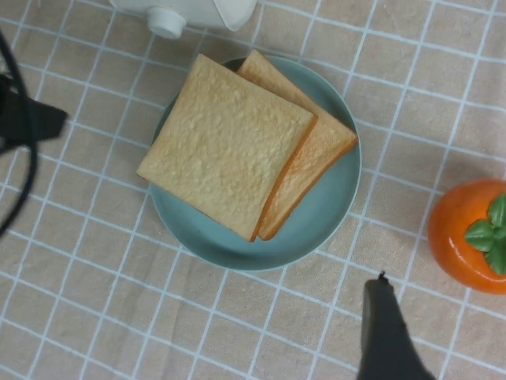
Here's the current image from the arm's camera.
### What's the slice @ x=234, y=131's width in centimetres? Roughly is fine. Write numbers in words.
Eleven centimetres.

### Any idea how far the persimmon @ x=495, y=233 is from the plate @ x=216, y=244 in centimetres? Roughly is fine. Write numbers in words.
Twenty-two centimetres.

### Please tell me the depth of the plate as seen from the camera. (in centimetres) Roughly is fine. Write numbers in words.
Forty-two centimetres.

